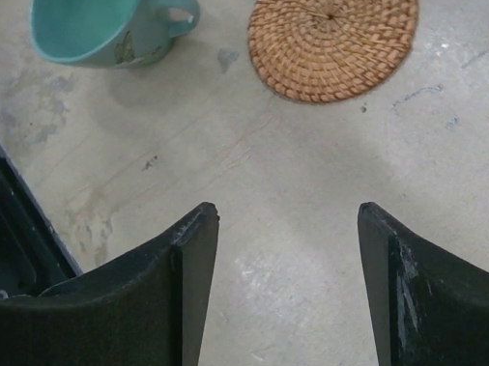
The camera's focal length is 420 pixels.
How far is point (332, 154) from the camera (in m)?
0.24
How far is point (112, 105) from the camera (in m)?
0.31
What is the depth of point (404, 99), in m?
0.23
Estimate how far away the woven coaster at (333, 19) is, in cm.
26.5
